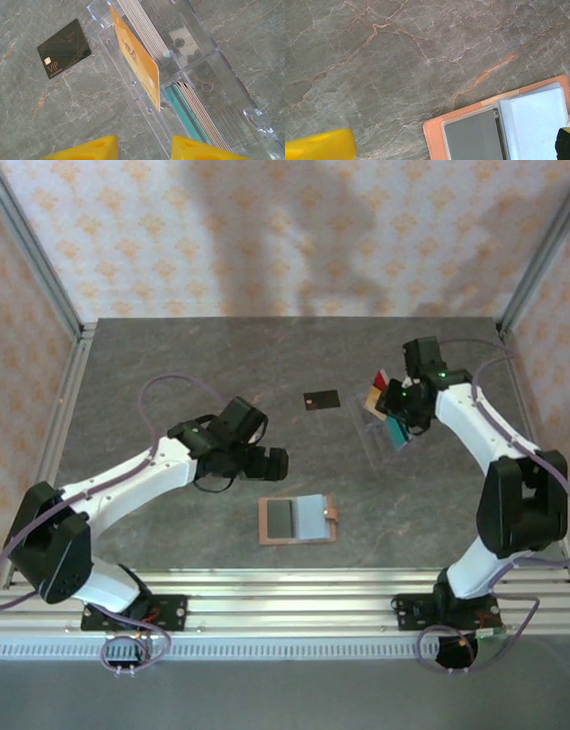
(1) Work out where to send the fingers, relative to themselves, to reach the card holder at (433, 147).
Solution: 1.8 cm left, then 8.1 cm down, then 6.9 cm forward.
